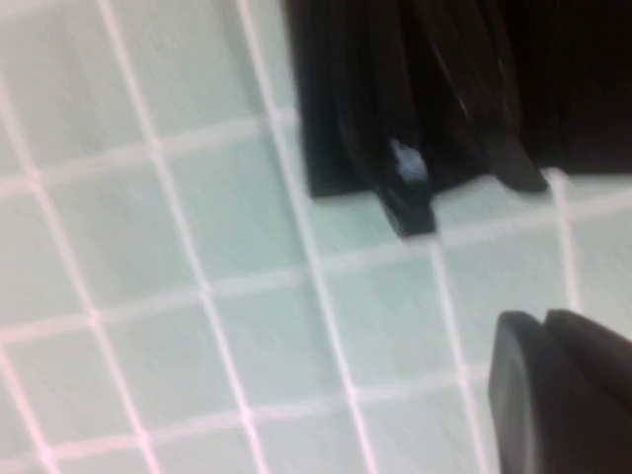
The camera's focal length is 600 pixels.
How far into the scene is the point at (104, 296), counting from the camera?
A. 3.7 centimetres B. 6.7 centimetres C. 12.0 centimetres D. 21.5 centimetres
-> D. 21.5 centimetres
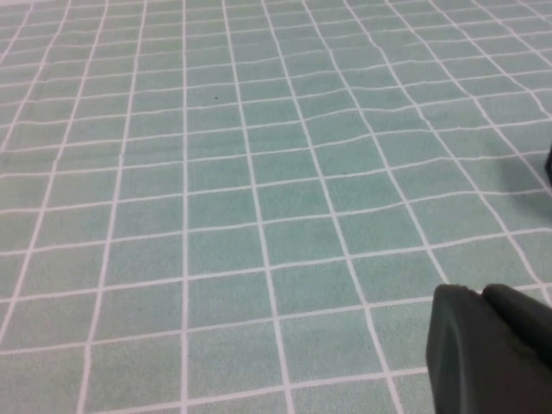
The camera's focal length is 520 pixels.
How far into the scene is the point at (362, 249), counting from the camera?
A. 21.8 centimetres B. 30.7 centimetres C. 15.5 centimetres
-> B. 30.7 centimetres
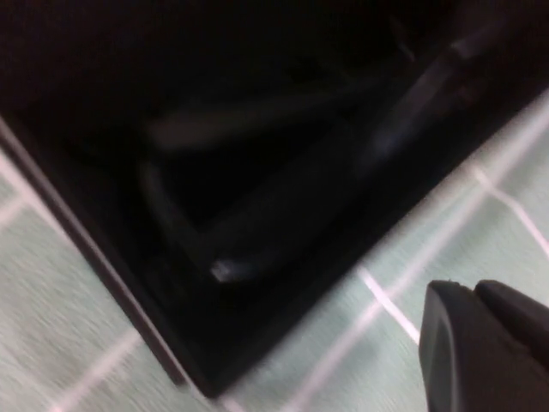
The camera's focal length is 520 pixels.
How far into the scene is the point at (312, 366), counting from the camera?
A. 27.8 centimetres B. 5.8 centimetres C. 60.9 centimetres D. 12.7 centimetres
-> D. 12.7 centimetres
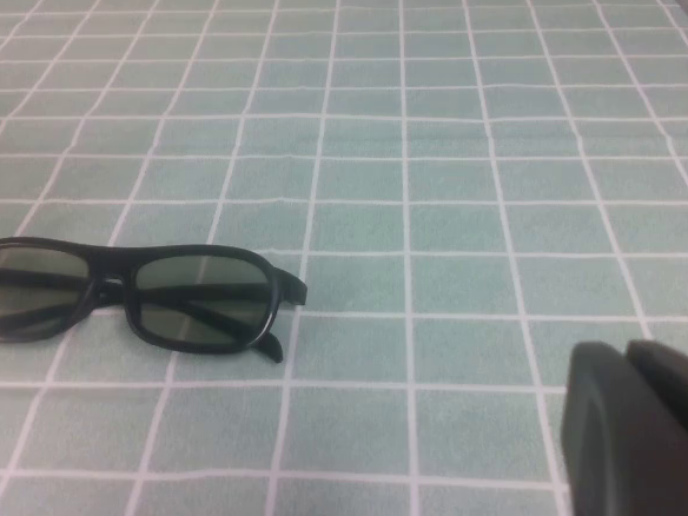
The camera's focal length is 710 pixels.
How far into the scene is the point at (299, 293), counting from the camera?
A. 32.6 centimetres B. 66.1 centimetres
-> A. 32.6 centimetres
